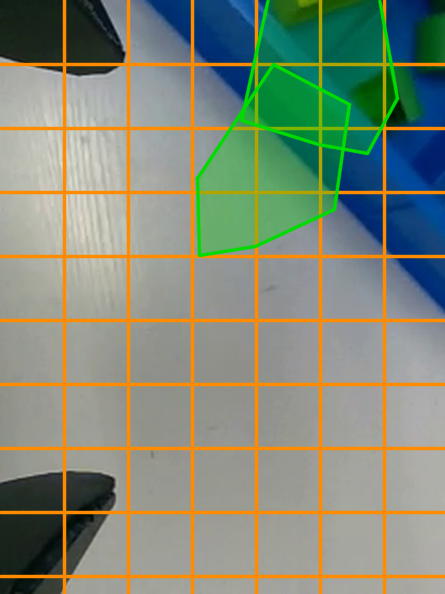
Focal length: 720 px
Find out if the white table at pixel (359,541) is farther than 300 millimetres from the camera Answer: Yep
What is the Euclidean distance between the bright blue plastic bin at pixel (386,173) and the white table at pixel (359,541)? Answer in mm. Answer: 223
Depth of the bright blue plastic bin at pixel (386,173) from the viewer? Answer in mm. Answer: 347
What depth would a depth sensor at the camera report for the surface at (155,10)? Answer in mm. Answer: 400
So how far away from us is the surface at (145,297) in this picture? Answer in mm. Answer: 400
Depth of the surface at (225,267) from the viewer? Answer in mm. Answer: 412
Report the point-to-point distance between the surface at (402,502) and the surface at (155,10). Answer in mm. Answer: 324
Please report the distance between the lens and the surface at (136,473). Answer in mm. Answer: 399
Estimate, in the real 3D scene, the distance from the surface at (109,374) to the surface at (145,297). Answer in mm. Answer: 47
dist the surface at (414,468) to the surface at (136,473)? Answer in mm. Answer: 171
